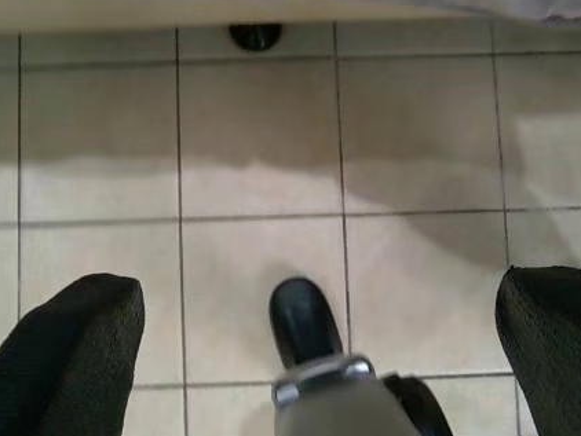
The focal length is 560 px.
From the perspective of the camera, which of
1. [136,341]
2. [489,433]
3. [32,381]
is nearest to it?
[32,381]

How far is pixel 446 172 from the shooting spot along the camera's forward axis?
65.6 centimetres

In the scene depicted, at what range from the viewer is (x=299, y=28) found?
0.668m

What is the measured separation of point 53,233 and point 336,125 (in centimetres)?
35.5

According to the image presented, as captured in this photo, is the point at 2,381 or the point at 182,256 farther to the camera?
the point at 182,256

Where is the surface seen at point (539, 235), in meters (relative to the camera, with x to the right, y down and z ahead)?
(0.291, 0.021, 0.651)

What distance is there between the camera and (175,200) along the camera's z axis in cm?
65.3

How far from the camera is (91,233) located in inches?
25.50

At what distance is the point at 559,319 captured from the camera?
0.079 metres

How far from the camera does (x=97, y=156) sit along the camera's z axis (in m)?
0.654

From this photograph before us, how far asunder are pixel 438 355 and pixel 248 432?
0.237 meters

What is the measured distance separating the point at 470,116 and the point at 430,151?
0.064 meters

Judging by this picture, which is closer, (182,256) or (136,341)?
(136,341)

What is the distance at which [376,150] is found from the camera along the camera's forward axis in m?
0.658

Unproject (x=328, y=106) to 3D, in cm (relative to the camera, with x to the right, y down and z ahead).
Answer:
(4.4, -13.0, 66.1)

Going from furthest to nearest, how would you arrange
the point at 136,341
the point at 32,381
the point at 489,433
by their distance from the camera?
the point at 489,433 > the point at 136,341 > the point at 32,381

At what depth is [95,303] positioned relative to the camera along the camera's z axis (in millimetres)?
82

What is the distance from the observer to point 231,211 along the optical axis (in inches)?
25.69

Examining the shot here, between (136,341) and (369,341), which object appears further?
(369,341)

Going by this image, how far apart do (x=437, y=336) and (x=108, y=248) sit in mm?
397

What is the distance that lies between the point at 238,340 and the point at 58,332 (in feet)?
1.910

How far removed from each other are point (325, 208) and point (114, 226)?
0.811ft

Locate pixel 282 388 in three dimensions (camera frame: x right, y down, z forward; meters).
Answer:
(-0.005, 0.105, 0.335)
